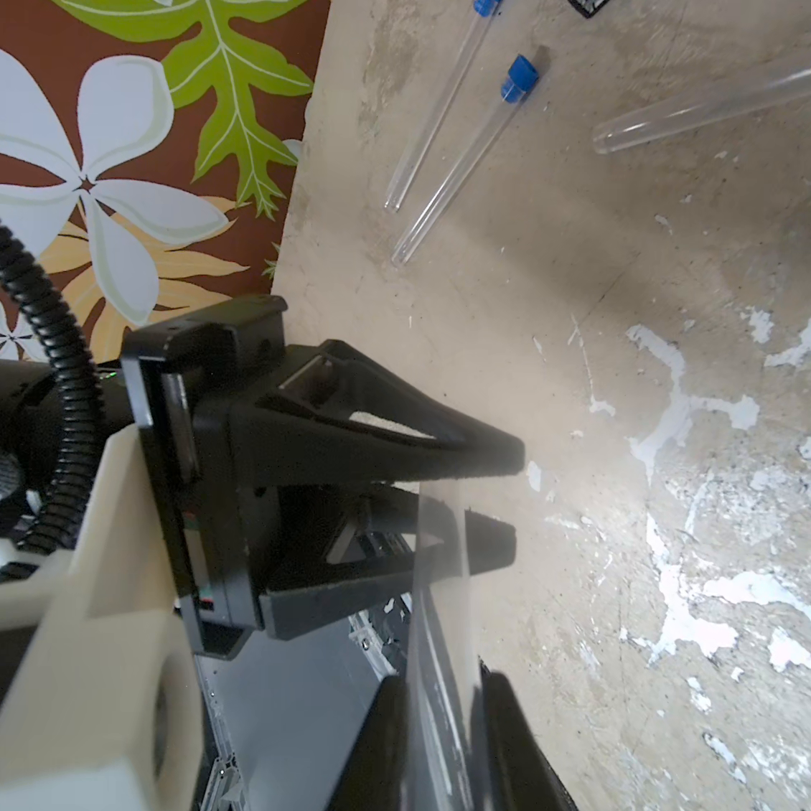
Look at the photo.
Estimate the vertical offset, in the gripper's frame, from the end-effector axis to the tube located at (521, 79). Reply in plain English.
13.3 cm up in the wrist view.
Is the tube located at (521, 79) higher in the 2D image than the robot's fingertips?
Yes.
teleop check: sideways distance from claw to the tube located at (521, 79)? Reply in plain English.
I'd say 4.6 cm right.
